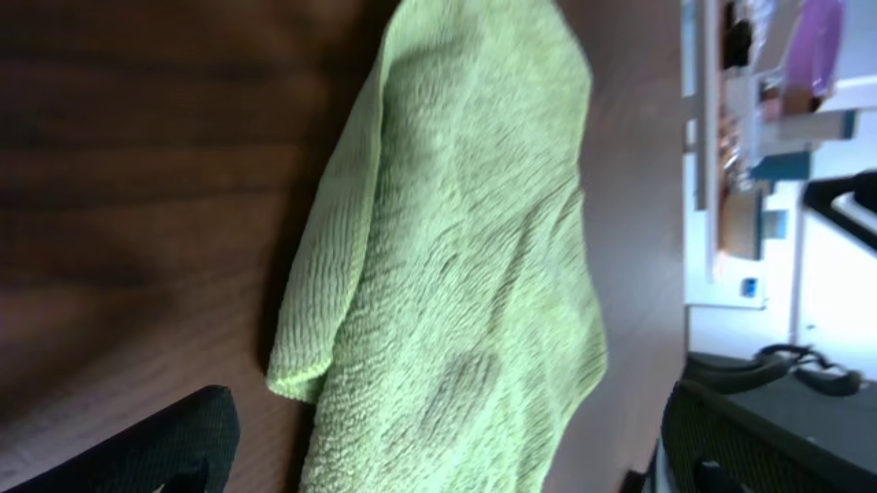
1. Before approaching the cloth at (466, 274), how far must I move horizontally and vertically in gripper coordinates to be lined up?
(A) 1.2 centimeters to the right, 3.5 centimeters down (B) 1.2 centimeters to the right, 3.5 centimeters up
A
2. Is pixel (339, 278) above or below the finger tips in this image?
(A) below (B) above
B
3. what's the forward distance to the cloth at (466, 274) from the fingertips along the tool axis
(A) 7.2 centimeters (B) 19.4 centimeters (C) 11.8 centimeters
C
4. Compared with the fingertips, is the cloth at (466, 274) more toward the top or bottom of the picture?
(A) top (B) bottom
A
